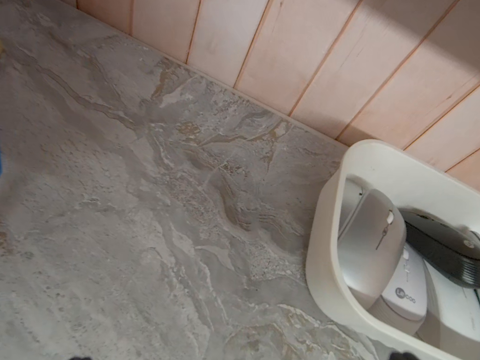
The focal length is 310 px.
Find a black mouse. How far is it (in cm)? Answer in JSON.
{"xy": [452, 249], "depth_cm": 28.6}
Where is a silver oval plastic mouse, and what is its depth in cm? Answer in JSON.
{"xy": [372, 232], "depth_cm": 27.0}
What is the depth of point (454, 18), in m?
0.259
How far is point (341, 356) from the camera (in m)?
0.265
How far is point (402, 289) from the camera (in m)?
0.308
